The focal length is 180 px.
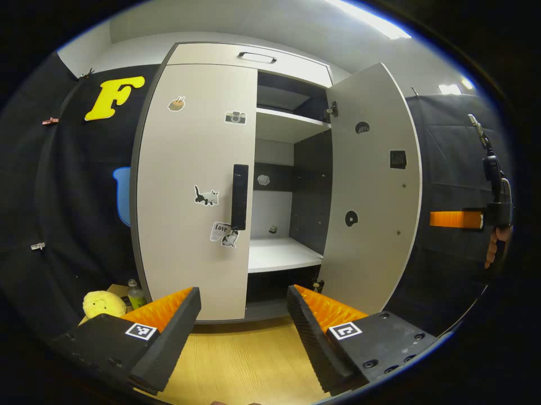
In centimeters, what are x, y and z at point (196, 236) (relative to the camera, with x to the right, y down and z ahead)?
(-15.8, 8.5, 36.2)

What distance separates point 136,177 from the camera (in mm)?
300

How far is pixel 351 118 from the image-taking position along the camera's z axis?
37.9 cm

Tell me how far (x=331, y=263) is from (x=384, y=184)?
28.2 cm

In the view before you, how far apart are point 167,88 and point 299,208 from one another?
63.1cm

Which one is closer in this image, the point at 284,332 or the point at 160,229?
the point at 160,229

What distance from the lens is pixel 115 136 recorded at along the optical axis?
51.4cm

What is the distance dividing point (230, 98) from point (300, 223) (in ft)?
1.76

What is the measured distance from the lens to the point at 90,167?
476 millimetres

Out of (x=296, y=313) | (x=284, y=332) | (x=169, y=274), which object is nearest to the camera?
(x=296, y=313)

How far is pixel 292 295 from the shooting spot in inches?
5.19

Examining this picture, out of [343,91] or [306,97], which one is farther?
[306,97]

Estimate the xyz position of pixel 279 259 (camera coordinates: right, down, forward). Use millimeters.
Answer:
(31, 191, 509)

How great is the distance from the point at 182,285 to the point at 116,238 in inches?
19.94

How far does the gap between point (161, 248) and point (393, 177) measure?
20.28 inches

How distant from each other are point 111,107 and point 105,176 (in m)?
0.40

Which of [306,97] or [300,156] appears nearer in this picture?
[306,97]

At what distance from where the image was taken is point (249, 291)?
65.0 centimetres

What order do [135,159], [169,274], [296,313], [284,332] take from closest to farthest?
[296,313], [135,159], [169,274], [284,332]

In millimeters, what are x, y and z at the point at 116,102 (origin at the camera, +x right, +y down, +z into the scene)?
(-688, -555, 482)

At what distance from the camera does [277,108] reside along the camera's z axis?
0.67 m

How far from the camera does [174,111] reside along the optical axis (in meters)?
0.31

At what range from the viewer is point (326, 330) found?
7.6 cm
